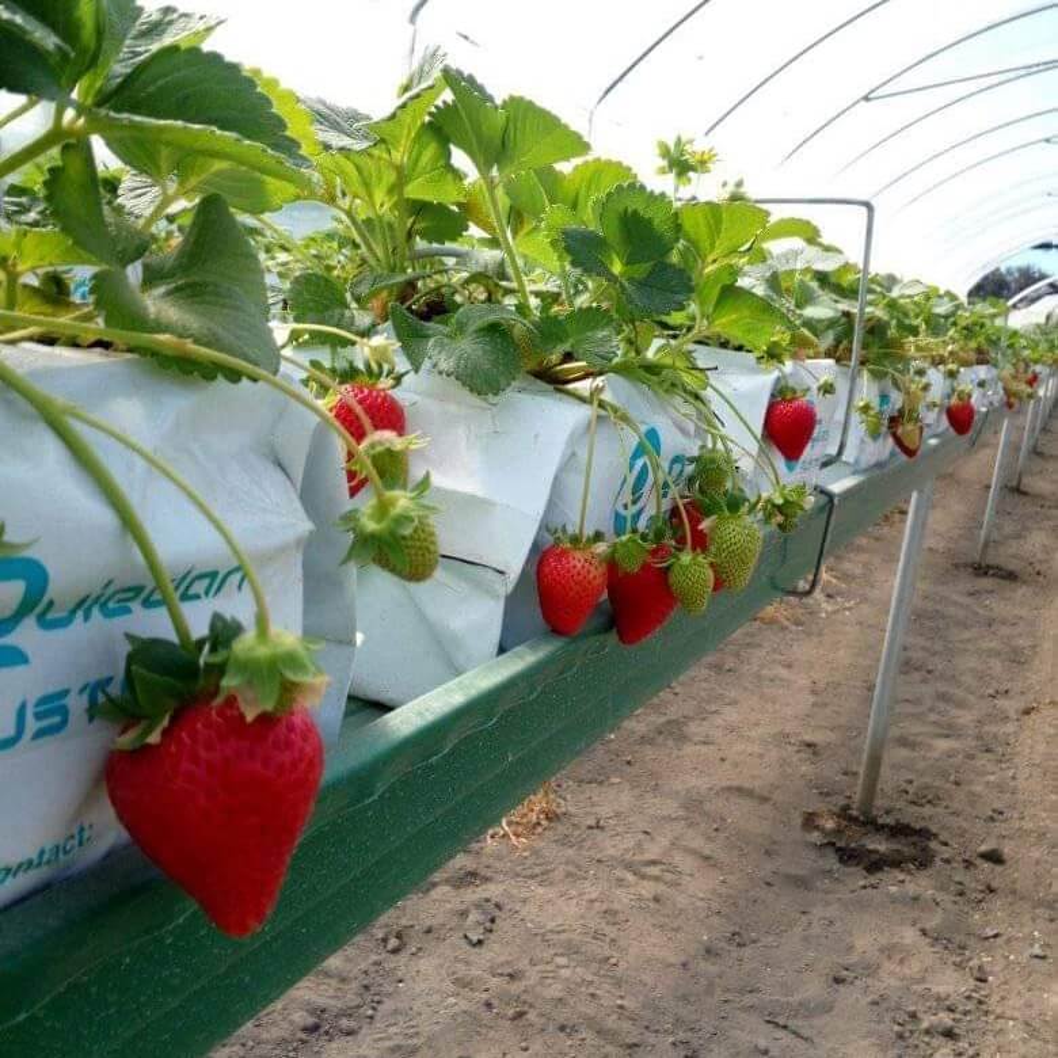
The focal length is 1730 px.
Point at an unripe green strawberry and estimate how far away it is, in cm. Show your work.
Location: (735, 548)
Opposite edges: (734, 590), (735, 514)
Size in the image = √((735 - 734)² + (590 - 514)²) = 76 px
Actual size ≈ 3.5 cm
Depth = focal length × actual size / size in the image = 1730 × 3.5 / 76 = 79.7 cm
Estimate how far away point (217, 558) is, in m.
0.59
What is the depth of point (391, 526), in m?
0.61
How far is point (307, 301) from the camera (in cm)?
77.3
